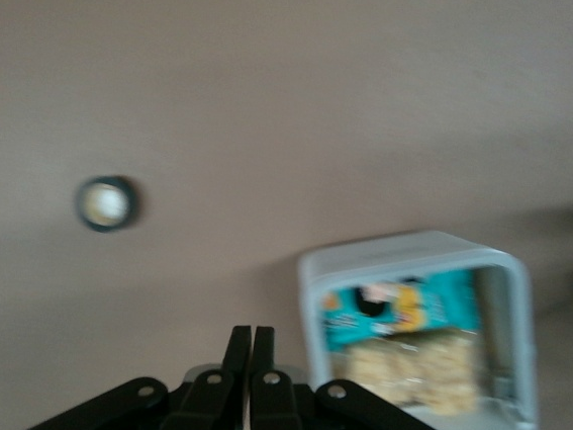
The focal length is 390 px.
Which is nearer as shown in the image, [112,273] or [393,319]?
[393,319]

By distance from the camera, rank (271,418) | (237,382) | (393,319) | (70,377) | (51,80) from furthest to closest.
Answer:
(70,377) > (51,80) > (393,319) > (237,382) > (271,418)

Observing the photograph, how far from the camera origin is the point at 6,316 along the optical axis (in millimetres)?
378

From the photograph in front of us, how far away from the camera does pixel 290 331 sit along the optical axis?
38.7 centimetres

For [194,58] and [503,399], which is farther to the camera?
[194,58]

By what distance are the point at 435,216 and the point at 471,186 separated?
44mm

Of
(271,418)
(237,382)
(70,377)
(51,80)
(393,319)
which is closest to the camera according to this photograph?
(271,418)

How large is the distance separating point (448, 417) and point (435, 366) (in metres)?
0.038

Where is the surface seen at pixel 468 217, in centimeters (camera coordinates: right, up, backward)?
(17.4, -0.2, -37.8)

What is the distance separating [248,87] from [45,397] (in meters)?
0.371

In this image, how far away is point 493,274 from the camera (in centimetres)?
27.3

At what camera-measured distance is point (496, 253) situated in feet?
0.854

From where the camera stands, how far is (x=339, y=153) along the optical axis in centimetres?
36.8

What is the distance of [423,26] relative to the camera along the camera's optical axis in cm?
35.6

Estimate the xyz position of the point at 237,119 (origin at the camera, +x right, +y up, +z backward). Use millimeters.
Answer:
(-45, 88, -361)

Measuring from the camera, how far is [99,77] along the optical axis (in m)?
0.353

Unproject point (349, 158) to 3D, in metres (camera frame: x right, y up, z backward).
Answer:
(0.058, 0.053, -0.368)

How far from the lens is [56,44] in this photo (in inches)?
13.69

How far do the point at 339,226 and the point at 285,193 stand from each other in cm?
6.0

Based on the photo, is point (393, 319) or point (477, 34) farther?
point (477, 34)

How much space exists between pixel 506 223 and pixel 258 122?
0.841 feet

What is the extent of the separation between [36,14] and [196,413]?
39.3cm

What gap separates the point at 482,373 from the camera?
279 mm
